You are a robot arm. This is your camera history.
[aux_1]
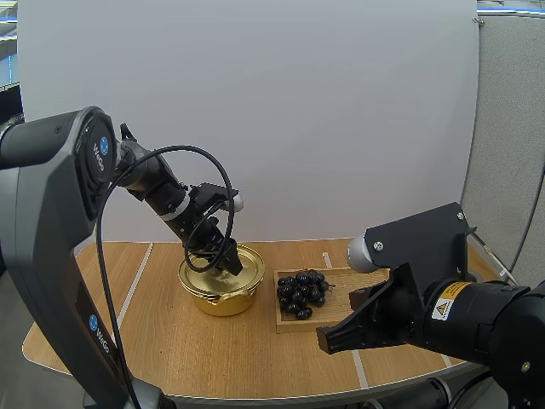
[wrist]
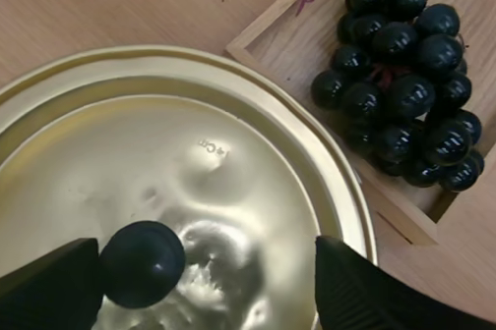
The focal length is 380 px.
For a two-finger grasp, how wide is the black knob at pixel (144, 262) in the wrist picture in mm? 27 mm
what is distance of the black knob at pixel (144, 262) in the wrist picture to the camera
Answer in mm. 123 mm
